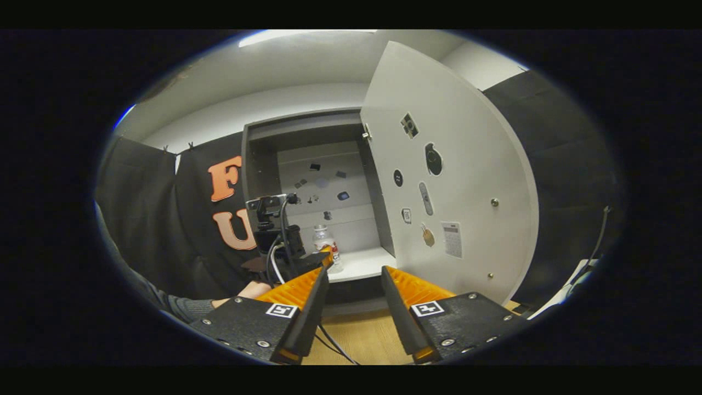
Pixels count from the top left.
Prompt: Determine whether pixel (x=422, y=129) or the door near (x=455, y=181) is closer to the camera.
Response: Looks like the door near (x=455, y=181).

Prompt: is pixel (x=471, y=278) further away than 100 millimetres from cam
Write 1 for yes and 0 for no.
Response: 1

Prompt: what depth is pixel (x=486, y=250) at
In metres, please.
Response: Looks like 0.146 metres.

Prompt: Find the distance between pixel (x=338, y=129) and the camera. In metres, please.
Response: It's about 0.575 metres away.

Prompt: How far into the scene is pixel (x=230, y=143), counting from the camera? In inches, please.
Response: 34.6 inches from the camera.

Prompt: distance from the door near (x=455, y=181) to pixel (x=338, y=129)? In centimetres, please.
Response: Close to 50.0 centimetres.

